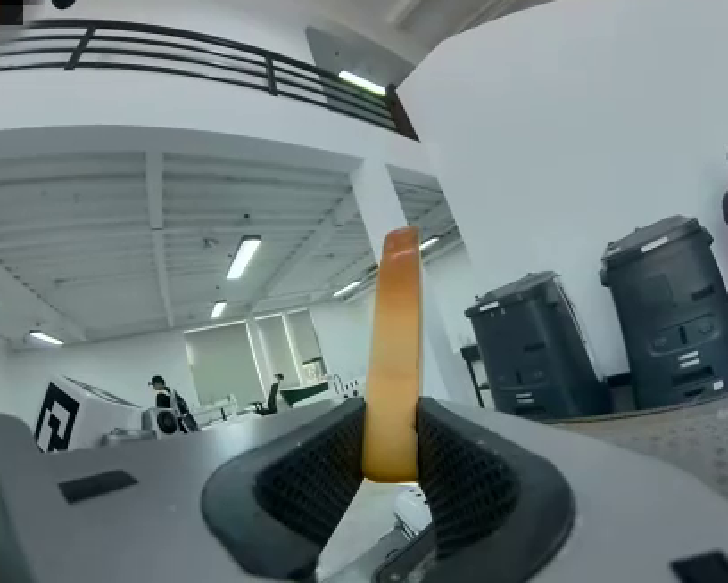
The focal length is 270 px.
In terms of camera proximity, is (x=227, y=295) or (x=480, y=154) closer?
(x=480, y=154)

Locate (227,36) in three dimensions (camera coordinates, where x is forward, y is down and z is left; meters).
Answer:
(1.811, -2.378, 1.369)

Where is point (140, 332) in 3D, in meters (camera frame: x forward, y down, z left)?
(4.765, 0.908, 4.599)

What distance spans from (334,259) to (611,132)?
4243mm

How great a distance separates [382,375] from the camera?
0.11m

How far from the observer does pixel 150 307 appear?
13.330ft

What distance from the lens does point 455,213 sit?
2487 millimetres

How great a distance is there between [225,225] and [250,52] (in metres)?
1.72

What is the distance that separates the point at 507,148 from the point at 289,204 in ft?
7.24

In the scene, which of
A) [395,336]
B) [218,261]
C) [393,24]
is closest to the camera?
[395,336]

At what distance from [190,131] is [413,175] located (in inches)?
74.50

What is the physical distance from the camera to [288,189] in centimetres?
249.4

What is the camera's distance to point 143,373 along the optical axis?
4.64 meters

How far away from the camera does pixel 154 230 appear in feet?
6.69

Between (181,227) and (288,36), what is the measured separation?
99.05 inches

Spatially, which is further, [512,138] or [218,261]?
[218,261]

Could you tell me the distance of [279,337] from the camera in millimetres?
5837

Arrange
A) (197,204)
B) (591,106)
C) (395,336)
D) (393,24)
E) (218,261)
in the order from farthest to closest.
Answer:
1. (393,24)
2. (218,261)
3. (197,204)
4. (591,106)
5. (395,336)

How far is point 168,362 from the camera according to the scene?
4.97m

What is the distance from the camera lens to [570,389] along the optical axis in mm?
1223

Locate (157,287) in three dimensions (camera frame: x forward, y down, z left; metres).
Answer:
(3.526, -0.006, 3.043)

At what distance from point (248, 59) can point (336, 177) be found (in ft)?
4.49

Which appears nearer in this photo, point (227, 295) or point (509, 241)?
point (509, 241)
